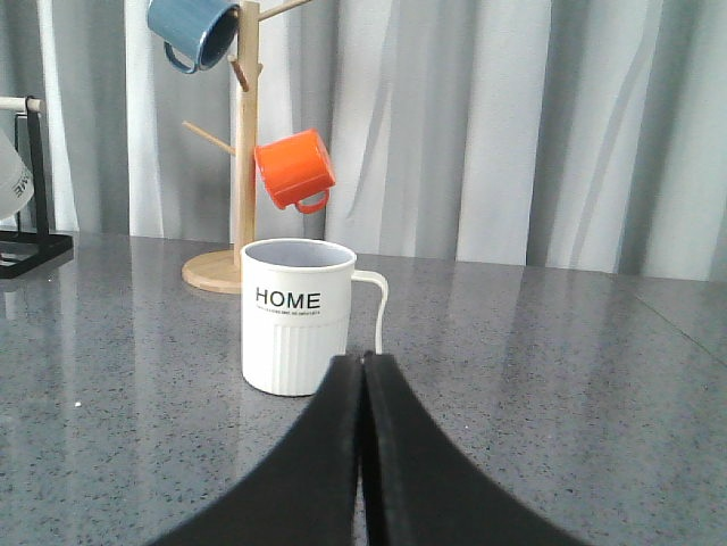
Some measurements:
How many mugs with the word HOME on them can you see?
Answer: Just one
Which one is closer to the lens, the point at (24, 237) or the cup @ (297, 315), in this image?
Answer: the cup @ (297, 315)
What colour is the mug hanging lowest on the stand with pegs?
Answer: The lowest hanging mug is bright orange.
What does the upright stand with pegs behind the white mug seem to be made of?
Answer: Light wood
What's the spatial distance between the cup @ (297, 315) and the point at (110, 305)? [millimetres] No need to be exact.
Answer: 252 mm
